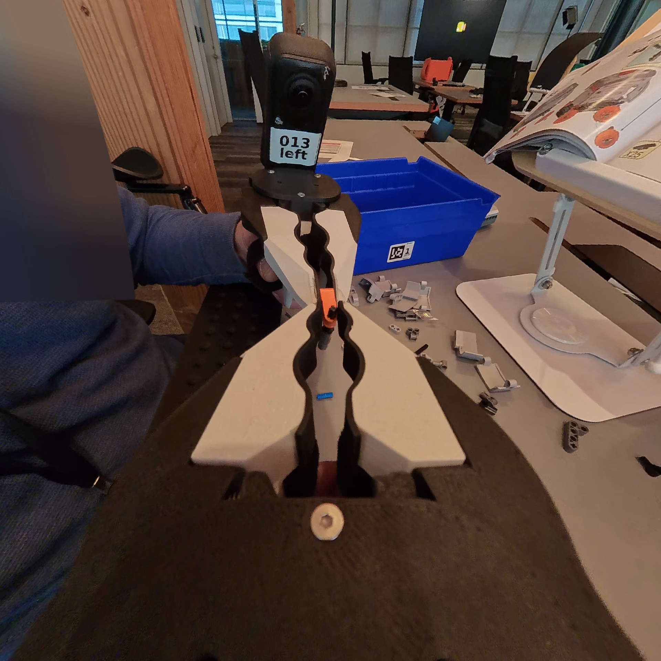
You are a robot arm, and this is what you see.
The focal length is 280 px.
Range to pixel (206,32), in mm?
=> I'd say 4138 mm.
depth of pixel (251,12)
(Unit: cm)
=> The camera is 451.7 cm from pixel (251,12).
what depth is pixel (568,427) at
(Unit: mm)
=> Its depth is about 254 mm.
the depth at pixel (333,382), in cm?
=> Somewhere near 29.2 cm.
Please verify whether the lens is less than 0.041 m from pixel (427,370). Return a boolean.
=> false
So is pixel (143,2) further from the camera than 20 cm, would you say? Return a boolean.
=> true
